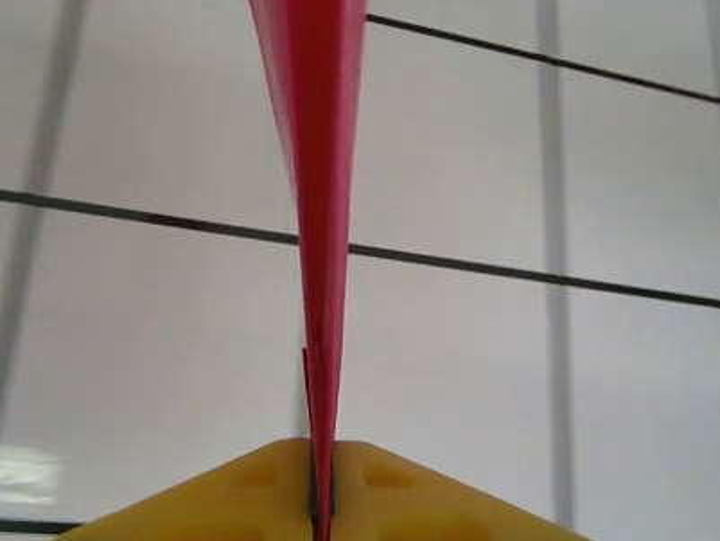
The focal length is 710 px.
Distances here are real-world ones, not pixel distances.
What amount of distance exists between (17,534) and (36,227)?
9.4 cm

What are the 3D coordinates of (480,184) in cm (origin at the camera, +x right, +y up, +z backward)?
(4.8, 3.5, -28.8)

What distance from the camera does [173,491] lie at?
0.253 feet

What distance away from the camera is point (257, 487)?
3.08 inches

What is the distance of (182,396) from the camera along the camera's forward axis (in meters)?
0.231

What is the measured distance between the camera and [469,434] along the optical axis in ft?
0.862

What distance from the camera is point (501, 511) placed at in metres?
0.074

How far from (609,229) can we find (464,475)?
12.1cm

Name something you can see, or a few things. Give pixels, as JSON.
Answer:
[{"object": "paper plane", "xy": [309, 51]}]

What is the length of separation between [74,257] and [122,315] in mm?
25

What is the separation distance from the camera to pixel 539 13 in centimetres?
31.9

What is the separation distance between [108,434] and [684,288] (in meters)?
0.238

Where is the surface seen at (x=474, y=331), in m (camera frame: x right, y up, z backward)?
(0.043, -0.022, -0.272)

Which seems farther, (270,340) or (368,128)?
(368,128)

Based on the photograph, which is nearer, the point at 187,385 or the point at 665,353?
the point at 187,385

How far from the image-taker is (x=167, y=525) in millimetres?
71

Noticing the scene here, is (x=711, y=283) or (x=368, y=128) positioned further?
(x=711, y=283)

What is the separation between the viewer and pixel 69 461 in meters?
0.216
